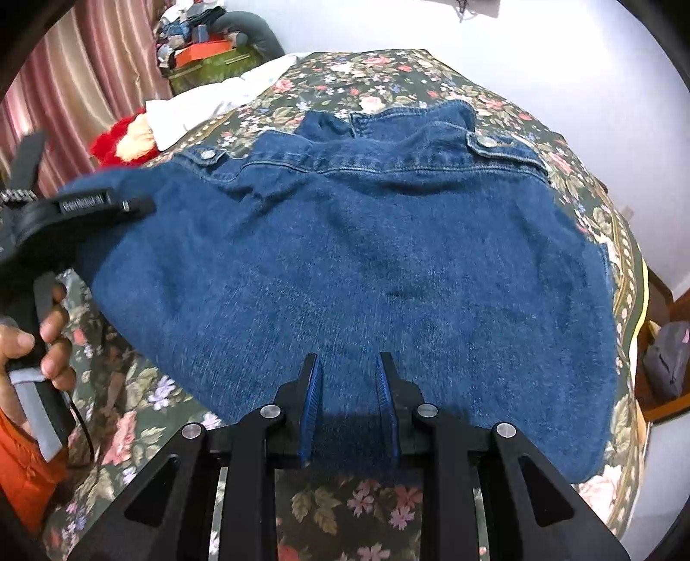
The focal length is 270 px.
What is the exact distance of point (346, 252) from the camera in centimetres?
16.1

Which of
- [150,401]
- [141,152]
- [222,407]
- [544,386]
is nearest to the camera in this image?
[544,386]

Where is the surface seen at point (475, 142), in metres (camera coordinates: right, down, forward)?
(0.098, -0.113, 0.162)

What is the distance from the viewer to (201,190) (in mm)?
198

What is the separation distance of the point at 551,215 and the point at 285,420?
0.670 ft

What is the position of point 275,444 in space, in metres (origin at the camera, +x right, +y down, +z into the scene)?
(-0.021, 0.045, 0.066)

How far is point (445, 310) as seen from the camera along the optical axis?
136 mm

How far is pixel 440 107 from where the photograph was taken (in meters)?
0.192

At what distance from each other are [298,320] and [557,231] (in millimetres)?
179

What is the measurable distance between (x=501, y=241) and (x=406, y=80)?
44.5cm

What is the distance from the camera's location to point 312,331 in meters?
0.141

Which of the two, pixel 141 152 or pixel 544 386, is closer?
pixel 544 386

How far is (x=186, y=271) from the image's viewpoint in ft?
0.534

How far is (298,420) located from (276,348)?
67mm

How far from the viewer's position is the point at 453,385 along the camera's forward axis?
114 millimetres

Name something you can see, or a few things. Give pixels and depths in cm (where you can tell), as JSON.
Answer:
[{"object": "flowered bedspread", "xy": [345, 508], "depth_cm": 10.2}, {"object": "grey bag", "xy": [669, 358]}, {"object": "white cloth", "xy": [206, 104], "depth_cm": 40.7}, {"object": "blue denim jacket", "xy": [387, 259], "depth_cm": 15.3}]

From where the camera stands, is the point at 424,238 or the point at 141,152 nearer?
the point at 424,238

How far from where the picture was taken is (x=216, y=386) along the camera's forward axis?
0.427ft
